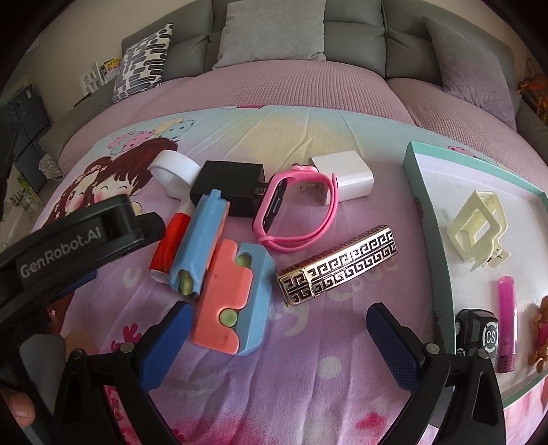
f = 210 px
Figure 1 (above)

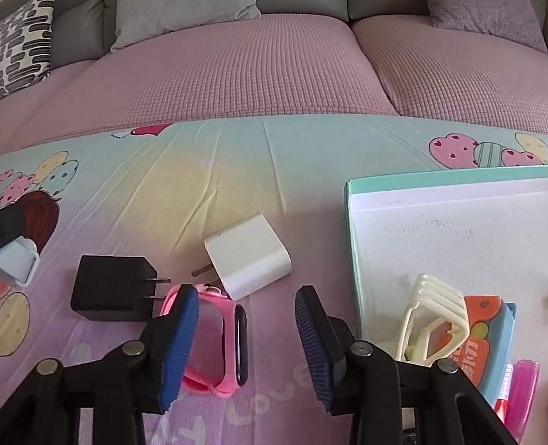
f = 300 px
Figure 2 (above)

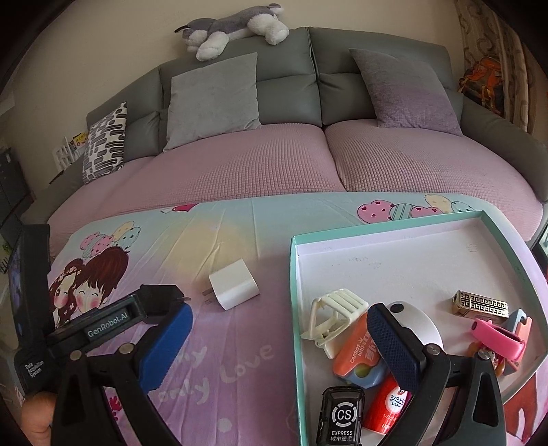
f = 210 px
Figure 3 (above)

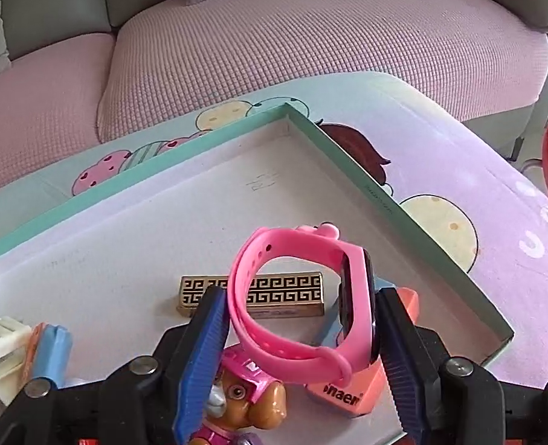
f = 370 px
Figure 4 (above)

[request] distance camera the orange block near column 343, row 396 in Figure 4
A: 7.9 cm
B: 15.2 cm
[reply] B
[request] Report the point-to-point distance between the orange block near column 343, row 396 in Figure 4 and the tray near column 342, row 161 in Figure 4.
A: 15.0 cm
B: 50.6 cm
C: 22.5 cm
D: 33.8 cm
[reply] A
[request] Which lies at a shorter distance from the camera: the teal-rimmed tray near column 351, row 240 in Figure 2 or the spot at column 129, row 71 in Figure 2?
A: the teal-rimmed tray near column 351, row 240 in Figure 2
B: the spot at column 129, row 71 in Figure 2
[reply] A
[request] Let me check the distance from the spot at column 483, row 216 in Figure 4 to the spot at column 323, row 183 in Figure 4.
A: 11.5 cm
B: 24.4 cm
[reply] A
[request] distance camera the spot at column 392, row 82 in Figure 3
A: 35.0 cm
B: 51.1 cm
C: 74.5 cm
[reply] B
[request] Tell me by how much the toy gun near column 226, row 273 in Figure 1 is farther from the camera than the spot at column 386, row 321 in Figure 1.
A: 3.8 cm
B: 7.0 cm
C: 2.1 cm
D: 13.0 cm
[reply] A
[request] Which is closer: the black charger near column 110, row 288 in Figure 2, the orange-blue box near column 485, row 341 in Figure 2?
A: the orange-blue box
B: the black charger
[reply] A
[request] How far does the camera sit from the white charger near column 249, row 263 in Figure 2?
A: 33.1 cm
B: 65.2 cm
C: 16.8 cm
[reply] C
